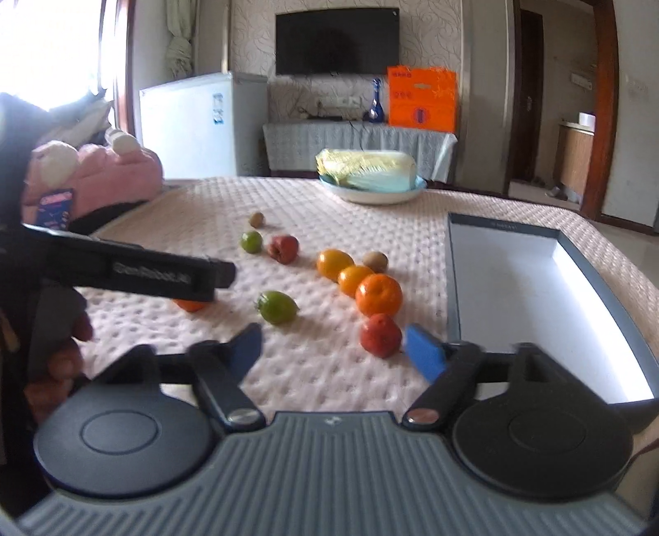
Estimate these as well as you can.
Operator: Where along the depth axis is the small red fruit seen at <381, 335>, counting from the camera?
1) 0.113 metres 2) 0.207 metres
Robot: 2
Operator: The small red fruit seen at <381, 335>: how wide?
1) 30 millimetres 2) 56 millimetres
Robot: 1
